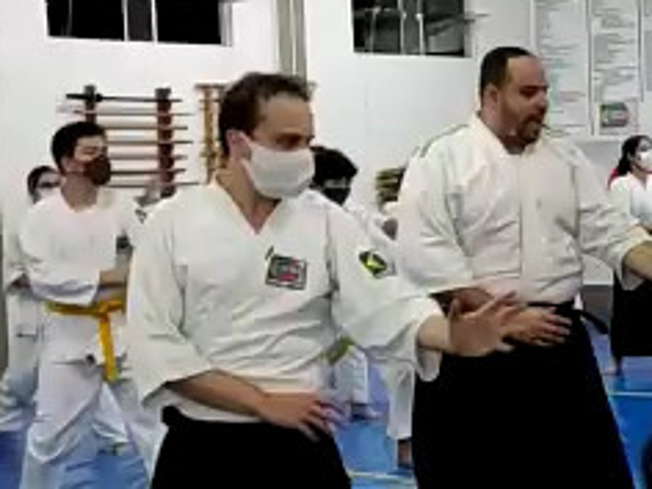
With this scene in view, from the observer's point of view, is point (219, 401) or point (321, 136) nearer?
point (219, 401)

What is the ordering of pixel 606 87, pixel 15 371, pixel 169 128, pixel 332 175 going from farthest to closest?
pixel 606 87, pixel 169 128, pixel 15 371, pixel 332 175

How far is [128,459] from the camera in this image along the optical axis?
22.3 feet

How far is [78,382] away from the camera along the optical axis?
5.45m

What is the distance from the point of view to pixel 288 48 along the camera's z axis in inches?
405

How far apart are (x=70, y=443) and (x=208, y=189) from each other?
2.77 meters

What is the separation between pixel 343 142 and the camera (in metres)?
10.6

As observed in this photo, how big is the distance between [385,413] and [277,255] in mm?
5036

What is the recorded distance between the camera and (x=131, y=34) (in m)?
9.44

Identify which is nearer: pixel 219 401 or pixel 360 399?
pixel 219 401

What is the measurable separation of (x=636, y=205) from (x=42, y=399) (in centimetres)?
476

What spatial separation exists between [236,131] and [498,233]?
977mm

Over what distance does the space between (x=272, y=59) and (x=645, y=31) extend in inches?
124

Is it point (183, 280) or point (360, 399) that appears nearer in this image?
point (183, 280)

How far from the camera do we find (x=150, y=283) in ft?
9.44

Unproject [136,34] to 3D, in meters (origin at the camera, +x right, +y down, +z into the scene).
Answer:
(-1.25, -1.40, 9.47)

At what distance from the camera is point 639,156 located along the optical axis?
904 cm

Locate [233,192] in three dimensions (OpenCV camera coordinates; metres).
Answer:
(-0.19, -0.11, 2.93)

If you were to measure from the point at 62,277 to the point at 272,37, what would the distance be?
16.7ft

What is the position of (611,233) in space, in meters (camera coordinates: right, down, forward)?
(0.78, -0.03, 3.72)

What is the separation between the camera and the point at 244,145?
2885mm

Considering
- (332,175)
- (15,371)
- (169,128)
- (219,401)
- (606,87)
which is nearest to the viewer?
(219,401)

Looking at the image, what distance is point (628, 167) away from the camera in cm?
921
